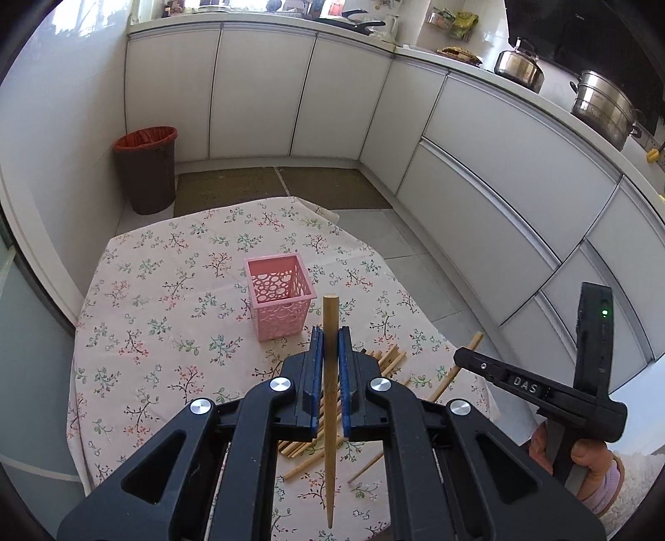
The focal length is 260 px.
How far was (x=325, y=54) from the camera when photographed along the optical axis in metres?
0.819

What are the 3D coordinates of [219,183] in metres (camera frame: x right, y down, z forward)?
(-0.510, -0.402, 1.033)

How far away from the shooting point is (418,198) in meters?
1.016

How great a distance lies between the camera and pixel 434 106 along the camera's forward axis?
80.7cm

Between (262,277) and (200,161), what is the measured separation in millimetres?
1010

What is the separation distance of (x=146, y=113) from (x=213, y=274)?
925mm

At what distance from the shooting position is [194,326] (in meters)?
0.339

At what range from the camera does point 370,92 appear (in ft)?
3.406

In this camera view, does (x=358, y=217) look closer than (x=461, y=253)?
No

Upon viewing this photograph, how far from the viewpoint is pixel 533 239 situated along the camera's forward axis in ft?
1.914

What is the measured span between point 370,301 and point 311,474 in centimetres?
30.5

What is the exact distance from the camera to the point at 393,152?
1096 mm

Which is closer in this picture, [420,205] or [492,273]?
[492,273]

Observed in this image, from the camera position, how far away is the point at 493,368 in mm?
165

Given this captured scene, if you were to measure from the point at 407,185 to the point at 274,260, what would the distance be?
908mm

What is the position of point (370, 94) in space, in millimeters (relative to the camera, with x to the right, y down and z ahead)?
(188, -886, 1050)

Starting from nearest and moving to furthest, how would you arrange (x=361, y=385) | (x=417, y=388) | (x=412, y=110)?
(x=361, y=385) → (x=417, y=388) → (x=412, y=110)

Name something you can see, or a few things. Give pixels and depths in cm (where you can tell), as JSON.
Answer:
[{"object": "floral cloth", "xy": [166, 316], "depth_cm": 33.3}, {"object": "pink perforated basket", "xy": [279, 298]}, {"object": "red liner", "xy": [147, 137], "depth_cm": 73.0}, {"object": "bamboo chopstick", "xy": [331, 316], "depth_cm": 11.5}]
